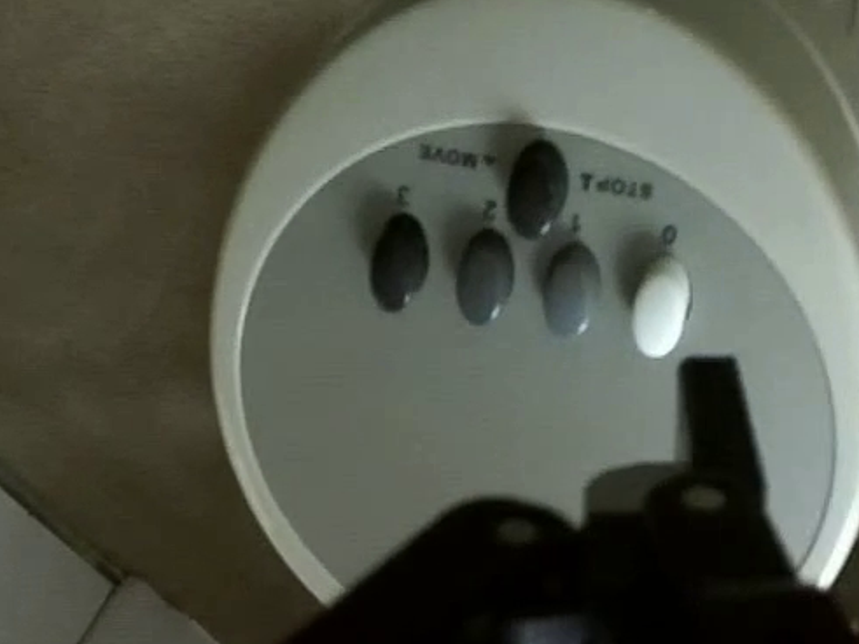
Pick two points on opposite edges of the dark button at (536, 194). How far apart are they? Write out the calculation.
Actual size ≈ 1.8 cm
Edge pixels: (531, 236), (544, 139)
Size in pixels = sqrt((544 - 531)^2 + (236 - 139)^2) = 98 px
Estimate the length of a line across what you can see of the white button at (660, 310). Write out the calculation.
Actual size ≈ 1.9 cm
Edge pixels: (660, 258), (660, 357)
Size in pixels = 357 - 258 = 99 px
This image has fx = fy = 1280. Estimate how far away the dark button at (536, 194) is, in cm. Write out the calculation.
Distance from the camera = focal length * actual size / size in pixels = 1280 * 1.8 / 98 = 23.5 cm
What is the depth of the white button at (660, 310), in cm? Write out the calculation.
Distance from the camera = focal length * actual size / size in pixels = 1280 * 1.9 / 99 = 24.6 cm
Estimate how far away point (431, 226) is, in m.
0.252
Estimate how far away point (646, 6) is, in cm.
23.7
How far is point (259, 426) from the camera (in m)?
0.284
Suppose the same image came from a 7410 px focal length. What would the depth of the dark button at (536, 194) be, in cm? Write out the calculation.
Distance from the camera = focal length * actual size / size in pixels = 7410 * 1.8 / 98 = 136.1 cm
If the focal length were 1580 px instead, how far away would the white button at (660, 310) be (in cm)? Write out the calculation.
Distance from the camera = focal length * actual size / size in pixels = 1580 * 1.9 / 99 = 30.3 cm
